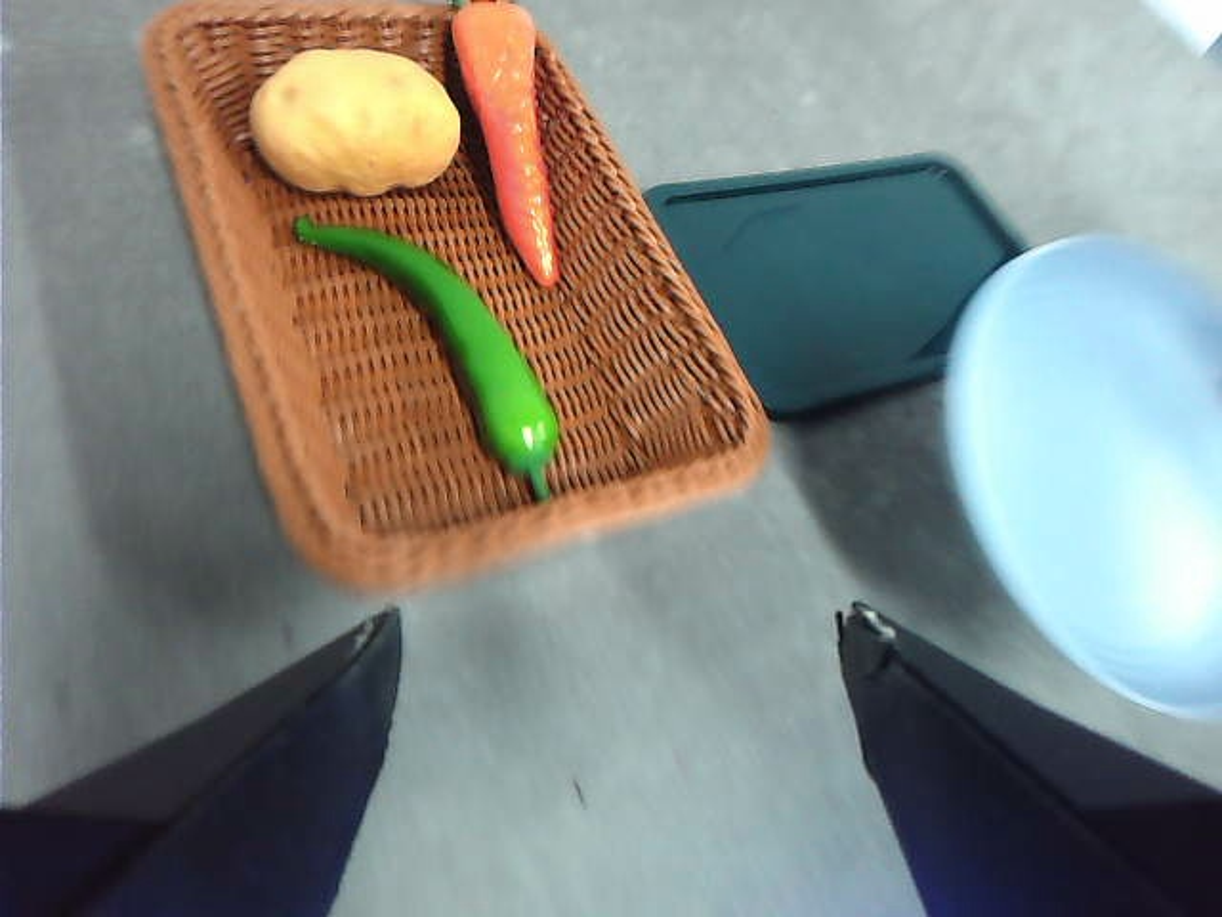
A ruler laid along the potato would read about 92mm.
Between the carrot and the wicker basket, the nearer to the camera turns out to be the wicker basket.
